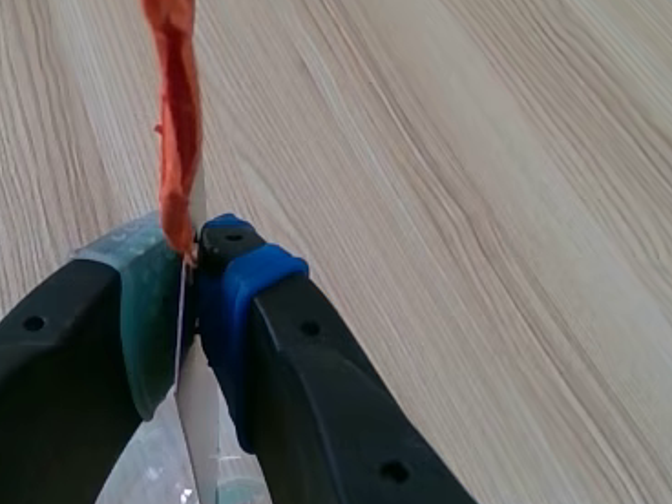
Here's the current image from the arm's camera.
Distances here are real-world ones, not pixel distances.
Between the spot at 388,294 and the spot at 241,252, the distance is 11.1 inches.
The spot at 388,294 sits 15.2 inches from the camera.
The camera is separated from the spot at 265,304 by 3.8 inches.
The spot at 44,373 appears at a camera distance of 3.1 inches.
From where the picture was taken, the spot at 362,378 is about 3.2 inches away.
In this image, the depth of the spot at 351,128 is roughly 17.2 inches.
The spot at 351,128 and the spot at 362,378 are 14.4 inches apart.
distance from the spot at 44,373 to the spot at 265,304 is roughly 1.2 inches
